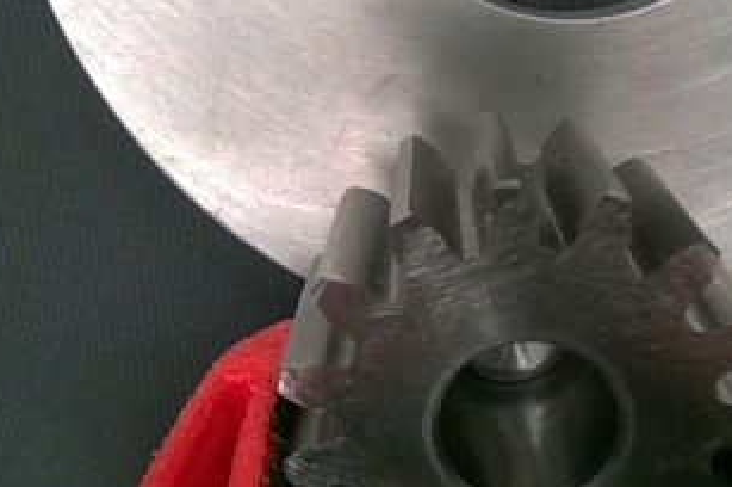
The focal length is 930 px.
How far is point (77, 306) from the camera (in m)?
0.130
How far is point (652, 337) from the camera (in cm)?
7.3
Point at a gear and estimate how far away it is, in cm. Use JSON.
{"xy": [513, 380], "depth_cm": 8.4}
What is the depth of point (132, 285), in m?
0.129
